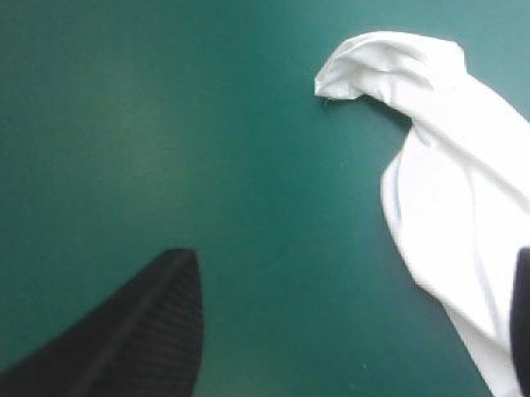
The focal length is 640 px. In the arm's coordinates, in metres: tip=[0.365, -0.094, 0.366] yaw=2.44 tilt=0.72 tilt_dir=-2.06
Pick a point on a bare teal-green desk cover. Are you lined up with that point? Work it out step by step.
Bare teal-green desk cover: pixel (141, 38)
Going straight down, the gripper lands at: (448, 330)
Gap right in the picture ≈ -0.220 m
Gap up in the picture ≈ 0.223 m
Picture right, in the arm's axes = (cos(yaw), sin(yaw)) = (cos(2.44), sin(2.44)) = (-0.764, 0.645)
Picture up, in the arm's axes = (-sin(yaw), cos(yaw)) = (-0.645, -0.764)
Move = gap right × picture right + gap up × picture up = -0.220 × (-0.764, 0.645) + 0.223 × (-0.645, -0.764) = (0.024, -0.312) m
Target = tip + move = (0.365, -0.094) + (0.024, -0.312) = (0.389, -0.406) m
Distance to move = √(0.024² + (-0.312)²) = 0.313 m
Lined up (within 0.02 m)? 0.313 ≥ 0.02, so no
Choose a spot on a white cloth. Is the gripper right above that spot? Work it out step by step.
White cloth: pixel (479, 188)
Going straight down, the gripper lands at: (448, 330)
Gap right in the picture ≈ 0.026 m
Gap up in the picture ≈ 0.084 m
Picture right, in the arm's axes = (cos(yaw), sin(yaw)) = (cos(2.44), sin(2.44)) = (-0.764, 0.645)
Picture up, in the arm's axes = (-sin(yaw), cos(yaw)) = (-0.645, -0.764)
Move = gap right × picture right + gap up × picture up = 0.026 × (-0.764, 0.645) + 0.084 × (-0.645, -0.764) = (-0.074, -0.047) m
Target = tip + move = (0.365, -0.094) + (-0.074, -0.047) = (0.291, -0.141) m
Distance to move = √((-0.074)² + (-0.047)²) = 0.088 m
Lined up (within 0.02 m)? 0.088 ≥ 0.02, so no
